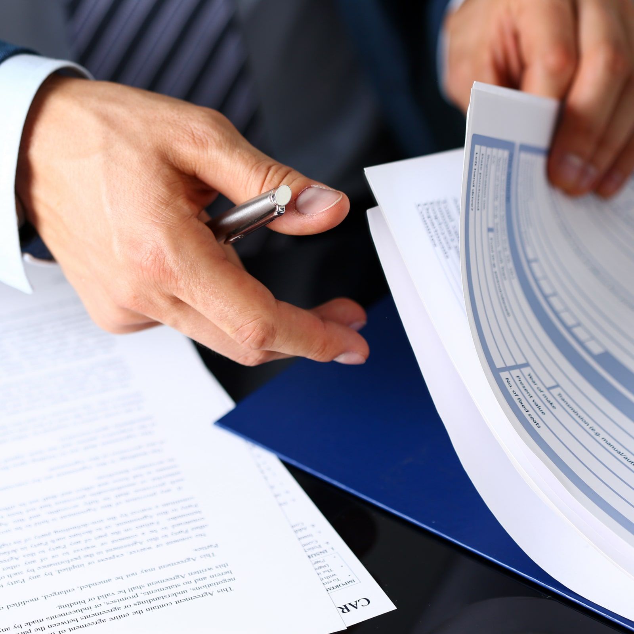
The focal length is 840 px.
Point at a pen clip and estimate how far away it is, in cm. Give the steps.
Position in the image: (254, 225)
Opposite edges: (224, 241), (285, 207)
Apparent size = sqrt((285 - 224)**2 + (241 - 207)**2) = 70 px
Real size ~ 3.2 cm
Distance from the camera = focal length * real size / apparent size = 840 * 3.2 / 70 = 38.4 cm
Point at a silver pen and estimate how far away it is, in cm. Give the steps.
Position in the image: (250, 215)
Opposite edges: (214, 234), (291, 193)
Apparent size = sqrt((291 - 214)**2 + (234 - 193)**2) = 87 px
Real size ~ 4.0 cm
Distance from the camera = focal length * real size / apparent size = 840 * 4.0 / 87 = 38.6 cm
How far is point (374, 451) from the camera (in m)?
0.421
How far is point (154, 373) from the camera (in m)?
0.482
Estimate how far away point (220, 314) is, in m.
0.384
